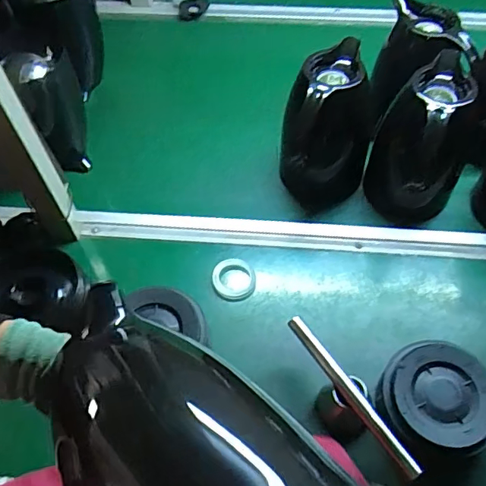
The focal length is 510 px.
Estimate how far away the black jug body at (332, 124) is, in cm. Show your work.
Edge pixels: (335, 45), (318, 211)
Actual size ≈ 22.8 cm
Size in the image = sqrt((335 - 318)^2 + (211 - 45)^2) = 167 px
Depth = focal length * actual size / size in the image = 510 * 22.8 / 167 = 69.6 cm
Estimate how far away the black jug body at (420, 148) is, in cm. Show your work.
Edge pixels: (461, 54), (379, 214)
Actual size ≈ 23.6 cm
Size in the image = sqrt((461 - 379)^2 + (214 - 54)^2) = 180 px
Depth = focal length * actual size / size in the image = 510 * 23.6 / 180 = 66.9 cm
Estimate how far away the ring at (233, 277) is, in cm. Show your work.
Edge pixels: (211, 280), (255, 280)
Actual size ≈ 5.9 cm
Size in the image = 255 - 211 = 44 px
Depth = focal length * actual size / size in the image = 510 * 5.9 / 44 = 68.4 cm
